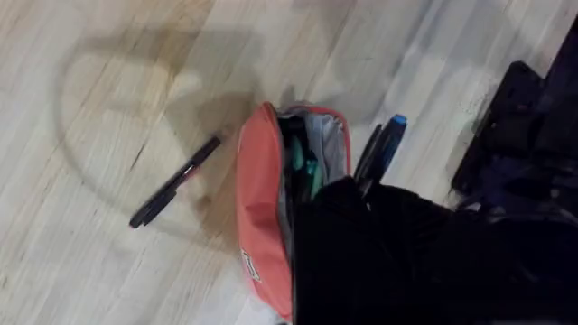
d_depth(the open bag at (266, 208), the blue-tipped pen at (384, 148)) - 12.6 centimetres
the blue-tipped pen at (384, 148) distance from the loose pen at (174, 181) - 23.8 centimetres
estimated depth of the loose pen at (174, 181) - 35.0 centimetres
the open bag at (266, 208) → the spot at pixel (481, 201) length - 34.1 centimetres
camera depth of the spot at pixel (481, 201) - 47.5 centimetres
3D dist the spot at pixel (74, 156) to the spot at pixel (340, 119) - 26.3 centimetres
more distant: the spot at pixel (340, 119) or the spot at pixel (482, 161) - the spot at pixel (482, 161)
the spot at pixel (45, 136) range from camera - 31.4 centimetres
